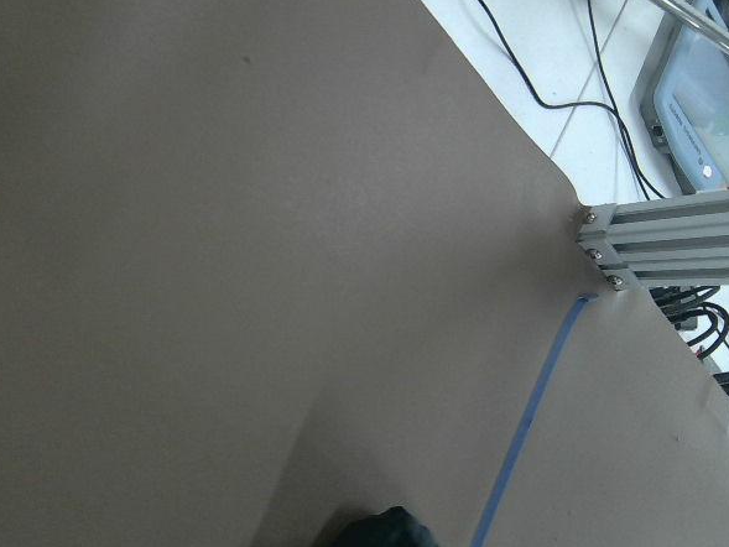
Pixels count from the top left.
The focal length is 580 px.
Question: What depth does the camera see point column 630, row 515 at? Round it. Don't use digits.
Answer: Eighteen inches.

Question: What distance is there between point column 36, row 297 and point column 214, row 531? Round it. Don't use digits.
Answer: Five inches.

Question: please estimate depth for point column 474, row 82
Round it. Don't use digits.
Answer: Fifteen inches.

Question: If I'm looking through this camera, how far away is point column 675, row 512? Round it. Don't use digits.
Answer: Twenty inches.

